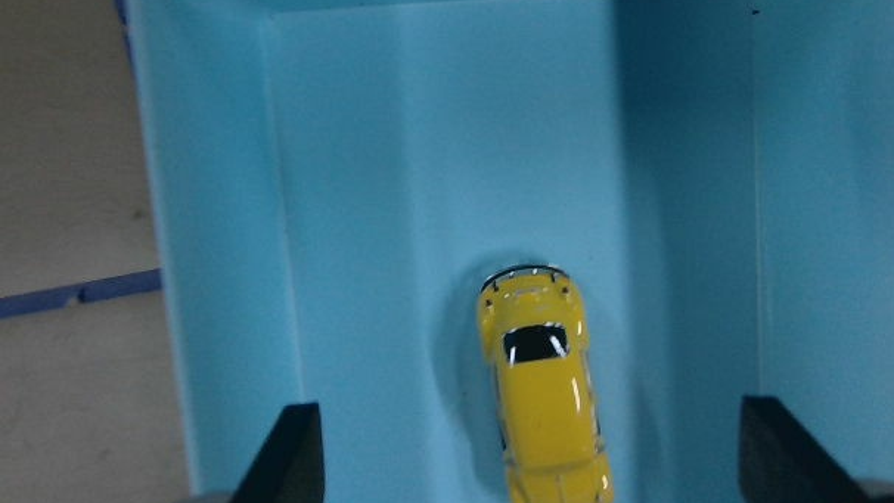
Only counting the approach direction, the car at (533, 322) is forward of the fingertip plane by 0.125m.
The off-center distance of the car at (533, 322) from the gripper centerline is 0.012m to the right.
